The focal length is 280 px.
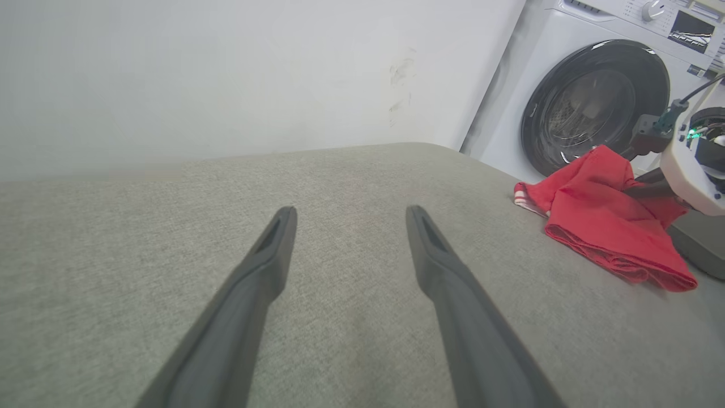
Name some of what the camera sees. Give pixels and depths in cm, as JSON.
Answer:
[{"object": "crumpled red shirt", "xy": [601, 226], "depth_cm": 31.9}, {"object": "washing machine", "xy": [595, 107], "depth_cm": 81.3}]

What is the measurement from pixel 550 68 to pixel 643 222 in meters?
0.685

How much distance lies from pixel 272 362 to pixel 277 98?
48.5 centimetres

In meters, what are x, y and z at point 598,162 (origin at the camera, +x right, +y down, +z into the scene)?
(0.297, -0.039, 0.342)

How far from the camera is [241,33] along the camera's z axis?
1.410 feet

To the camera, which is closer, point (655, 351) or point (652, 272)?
point (655, 351)

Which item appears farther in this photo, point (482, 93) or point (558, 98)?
point (482, 93)

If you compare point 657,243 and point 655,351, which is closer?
point 655,351

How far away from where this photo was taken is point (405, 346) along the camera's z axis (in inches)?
5.95

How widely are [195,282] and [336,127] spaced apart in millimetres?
539

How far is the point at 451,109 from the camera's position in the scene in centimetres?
95.8

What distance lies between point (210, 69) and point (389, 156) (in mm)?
308

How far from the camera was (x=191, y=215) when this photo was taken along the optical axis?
0.663ft

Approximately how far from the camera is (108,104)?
0.361 metres

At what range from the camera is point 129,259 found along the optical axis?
0.156 metres

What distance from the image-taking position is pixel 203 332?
5.9 centimetres

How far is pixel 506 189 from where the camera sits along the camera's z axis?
1.407 feet

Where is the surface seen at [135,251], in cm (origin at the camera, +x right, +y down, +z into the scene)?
(-13.5, 3.5, 16.1)
